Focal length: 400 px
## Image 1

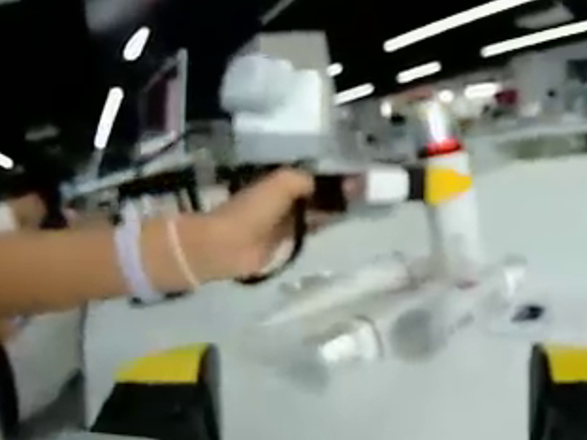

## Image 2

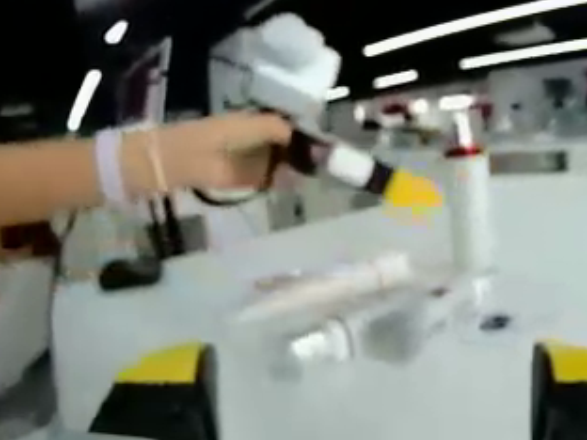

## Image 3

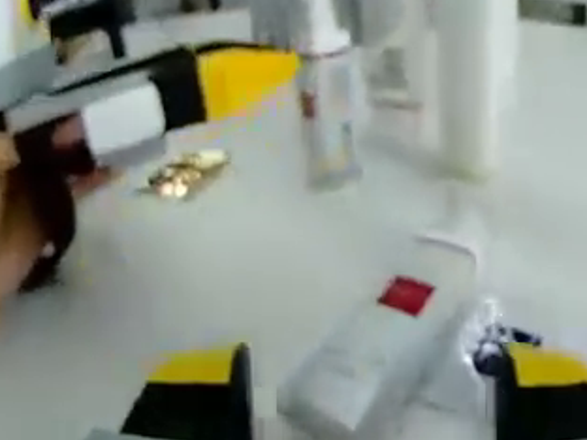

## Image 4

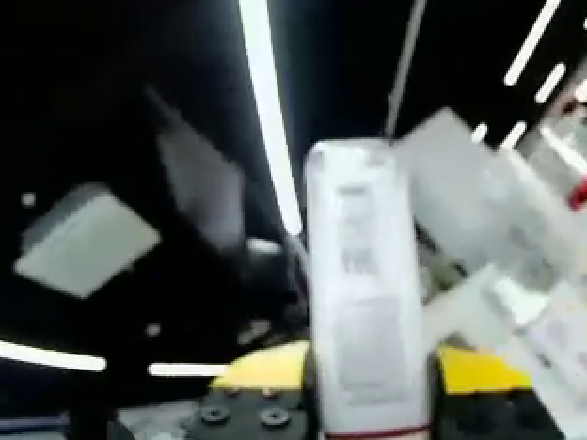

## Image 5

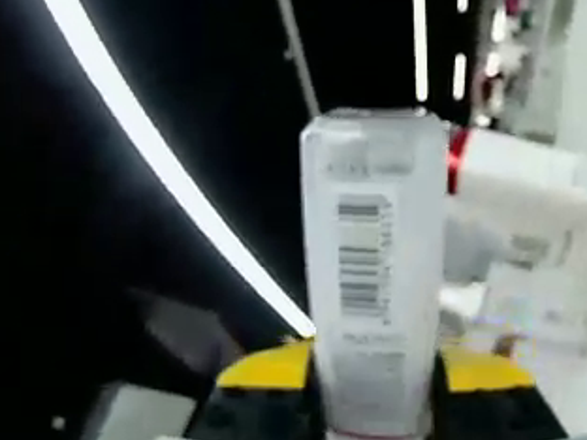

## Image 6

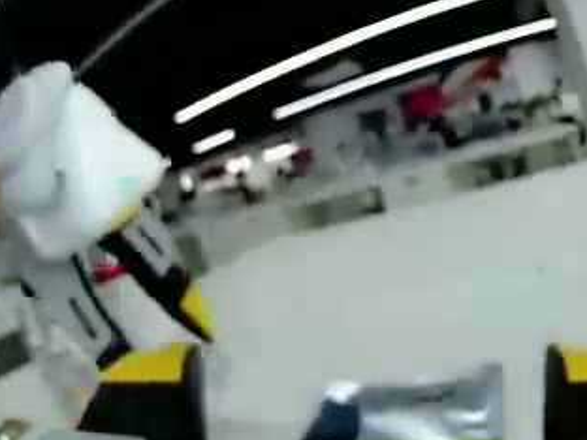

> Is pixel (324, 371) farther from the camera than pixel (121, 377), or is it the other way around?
Pixel (324, 371) is farther.
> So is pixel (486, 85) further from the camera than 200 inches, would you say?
no
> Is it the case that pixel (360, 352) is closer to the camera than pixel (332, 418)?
no
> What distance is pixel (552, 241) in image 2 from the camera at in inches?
Close to 16 inches.
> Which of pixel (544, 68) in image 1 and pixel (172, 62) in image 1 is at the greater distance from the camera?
The farther one is pixel (544, 68) in image 1.
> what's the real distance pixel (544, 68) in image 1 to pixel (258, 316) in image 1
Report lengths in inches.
They're about 188 inches apart.
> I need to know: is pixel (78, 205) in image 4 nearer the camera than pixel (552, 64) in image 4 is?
yes
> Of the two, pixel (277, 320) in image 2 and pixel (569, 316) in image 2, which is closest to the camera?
Should be pixel (569, 316) in image 2.
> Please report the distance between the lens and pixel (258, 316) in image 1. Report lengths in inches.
Close to 15 inches.
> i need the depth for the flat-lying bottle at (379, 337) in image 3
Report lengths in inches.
About 5 inches from the camera.
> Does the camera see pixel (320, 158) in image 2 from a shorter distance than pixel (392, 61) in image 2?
yes
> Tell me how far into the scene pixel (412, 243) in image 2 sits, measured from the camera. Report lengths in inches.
Close to 21 inches.
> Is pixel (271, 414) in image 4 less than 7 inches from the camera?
yes
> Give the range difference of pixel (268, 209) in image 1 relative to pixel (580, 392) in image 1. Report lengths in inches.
It's 8 inches farther away.
